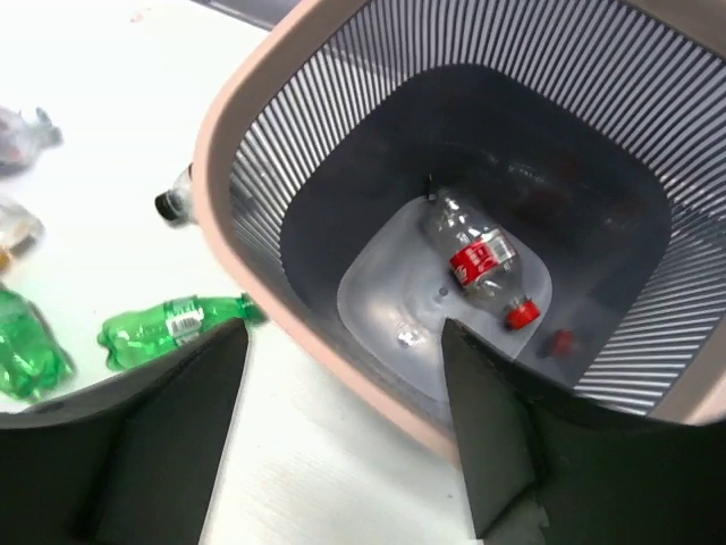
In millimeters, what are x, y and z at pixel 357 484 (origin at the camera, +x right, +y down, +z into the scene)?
(-5, 202, 437)

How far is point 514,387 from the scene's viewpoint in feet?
0.29

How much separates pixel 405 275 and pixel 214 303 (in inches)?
8.01

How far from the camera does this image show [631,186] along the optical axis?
0.998 ft

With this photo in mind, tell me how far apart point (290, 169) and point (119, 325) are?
0.27 meters

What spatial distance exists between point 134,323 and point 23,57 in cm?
46.4

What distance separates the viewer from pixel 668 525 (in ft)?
0.12

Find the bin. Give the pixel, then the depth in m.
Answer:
(227, 172), 0.214 m

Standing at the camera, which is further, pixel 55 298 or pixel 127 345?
pixel 55 298

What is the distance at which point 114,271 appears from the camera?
1.698 feet

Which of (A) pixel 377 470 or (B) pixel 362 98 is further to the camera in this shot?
(A) pixel 377 470

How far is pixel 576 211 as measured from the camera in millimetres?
364

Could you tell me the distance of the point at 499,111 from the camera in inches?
13.31

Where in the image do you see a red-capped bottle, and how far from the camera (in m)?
(482, 259), 0.439 m

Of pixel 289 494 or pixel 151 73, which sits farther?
pixel 151 73

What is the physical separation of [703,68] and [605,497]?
26.9 cm

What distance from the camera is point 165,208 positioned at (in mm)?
501

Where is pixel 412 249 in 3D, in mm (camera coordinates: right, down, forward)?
(54, -33, 493)

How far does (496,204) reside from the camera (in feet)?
1.43
